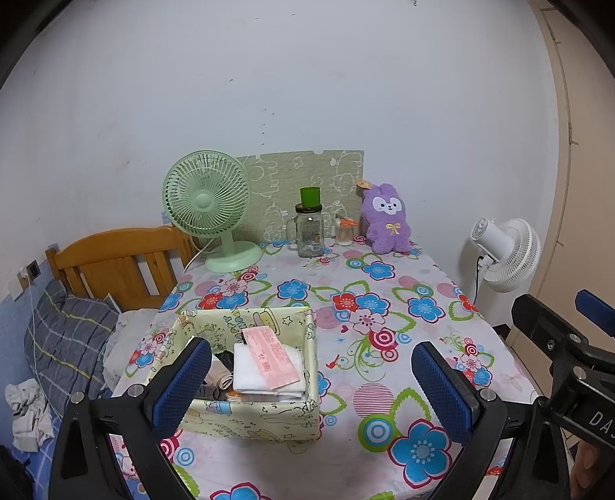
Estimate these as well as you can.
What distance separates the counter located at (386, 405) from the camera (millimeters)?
roughly 266mm
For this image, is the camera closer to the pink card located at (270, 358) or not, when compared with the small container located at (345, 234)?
yes
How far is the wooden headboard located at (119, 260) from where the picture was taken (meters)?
roughly 0.751m
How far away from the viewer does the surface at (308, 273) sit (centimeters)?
roughly 59.9cm
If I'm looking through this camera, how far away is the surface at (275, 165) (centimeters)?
roughly 70.5cm
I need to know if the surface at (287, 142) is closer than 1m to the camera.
yes
